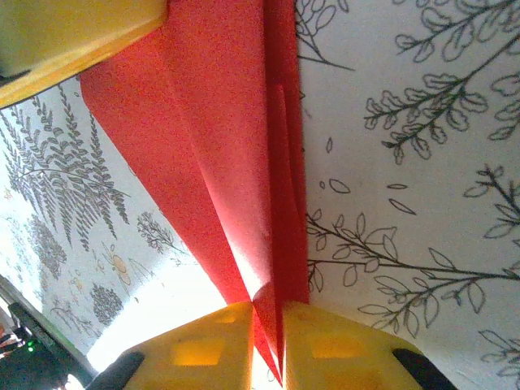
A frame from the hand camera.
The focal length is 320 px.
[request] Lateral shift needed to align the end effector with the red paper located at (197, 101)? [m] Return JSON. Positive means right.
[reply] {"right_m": -0.018}
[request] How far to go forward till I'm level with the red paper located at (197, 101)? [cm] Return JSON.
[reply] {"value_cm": 1.6}
